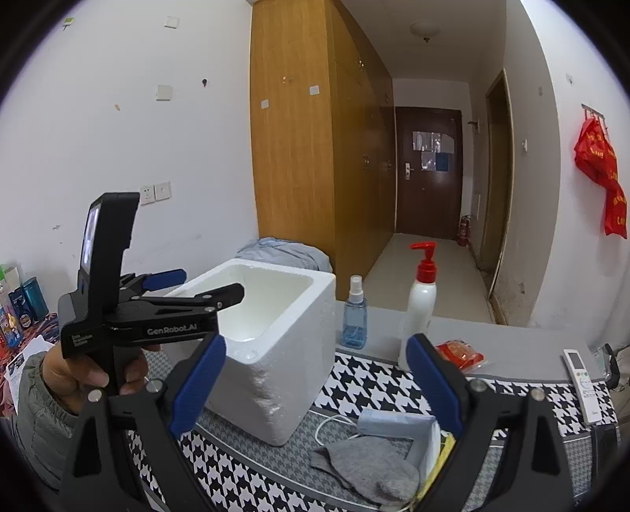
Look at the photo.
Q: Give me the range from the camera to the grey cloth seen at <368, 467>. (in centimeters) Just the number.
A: 18.8
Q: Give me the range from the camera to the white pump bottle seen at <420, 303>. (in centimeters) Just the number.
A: 29.5
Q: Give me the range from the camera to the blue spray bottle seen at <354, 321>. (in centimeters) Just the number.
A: 38.7
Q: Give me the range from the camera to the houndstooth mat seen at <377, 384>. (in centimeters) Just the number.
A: 32.0
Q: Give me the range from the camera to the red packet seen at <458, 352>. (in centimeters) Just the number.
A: 32.6
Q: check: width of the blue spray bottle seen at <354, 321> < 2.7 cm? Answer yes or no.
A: no
